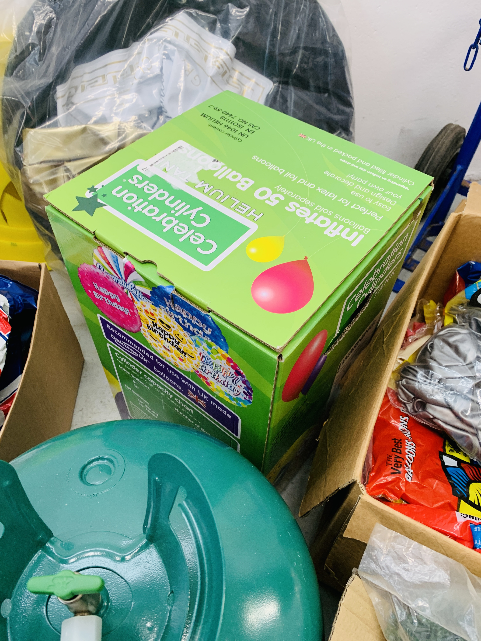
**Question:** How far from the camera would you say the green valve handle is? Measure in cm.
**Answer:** That's 42.0 cm.

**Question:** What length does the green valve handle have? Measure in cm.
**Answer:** Probably 5.4 cm.

